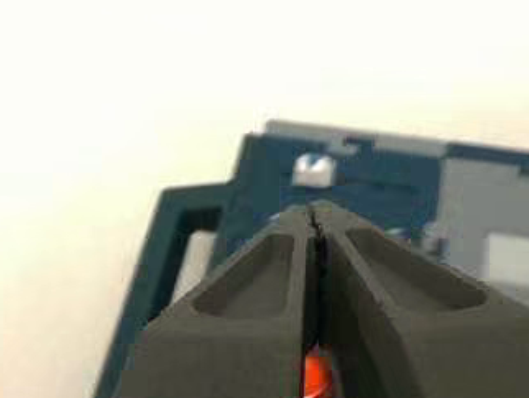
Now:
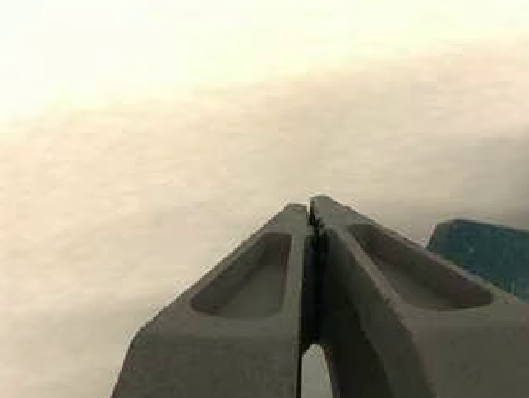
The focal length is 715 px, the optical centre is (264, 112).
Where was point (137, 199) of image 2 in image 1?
hidden
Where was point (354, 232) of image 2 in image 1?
on the gripper
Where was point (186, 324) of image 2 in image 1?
on the gripper
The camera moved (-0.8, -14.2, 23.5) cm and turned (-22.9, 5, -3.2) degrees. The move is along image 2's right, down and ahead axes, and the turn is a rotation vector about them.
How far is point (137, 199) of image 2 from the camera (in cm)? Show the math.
Same point in image 1: hidden, so can't triangulate
Depth by eye ≈ 21.0 cm
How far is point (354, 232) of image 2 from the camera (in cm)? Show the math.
Same point in image 1: it moves with the camera, so can't triangulate
Depth by eye ≈ 11.9 cm
